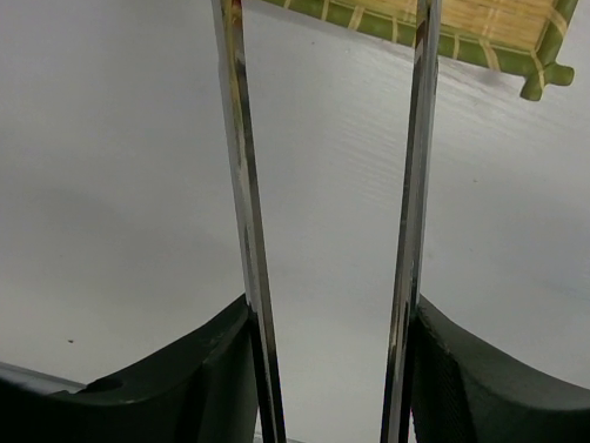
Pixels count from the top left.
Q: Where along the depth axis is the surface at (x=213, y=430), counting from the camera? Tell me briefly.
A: From where the picture was taken, the surface at (x=213, y=430) is about 8.8 centimetres away.
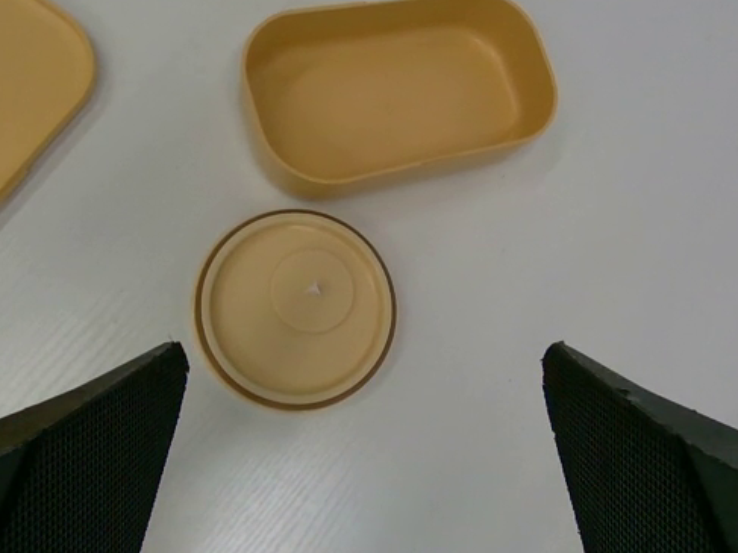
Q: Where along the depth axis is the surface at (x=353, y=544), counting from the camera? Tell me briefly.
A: From where the picture was taken, the surface at (x=353, y=544) is about 32.2 centimetres away.
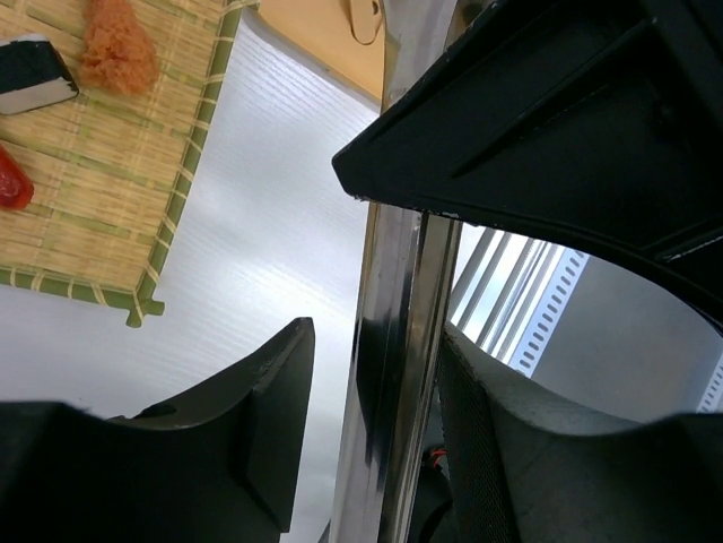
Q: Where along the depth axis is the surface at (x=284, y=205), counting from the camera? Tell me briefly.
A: From where the picture was taken, the surface at (x=284, y=205) is about 31.9 centimetres away.
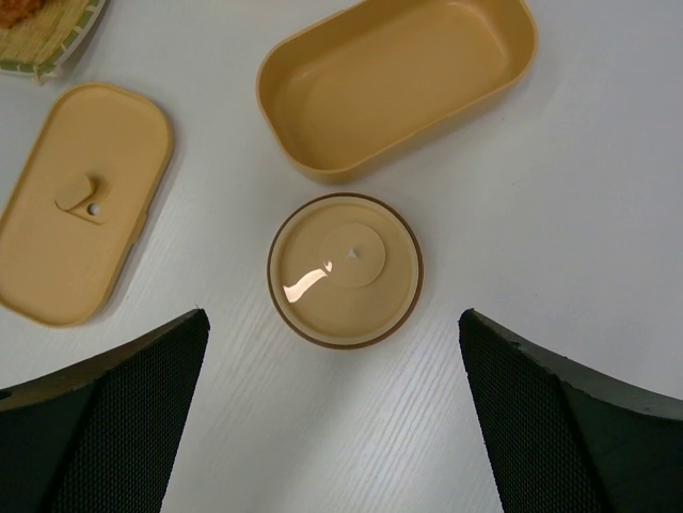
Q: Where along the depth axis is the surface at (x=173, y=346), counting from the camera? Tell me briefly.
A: From where the picture was taken, the surface at (x=173, y=346) is about 11.9 centimetres away.
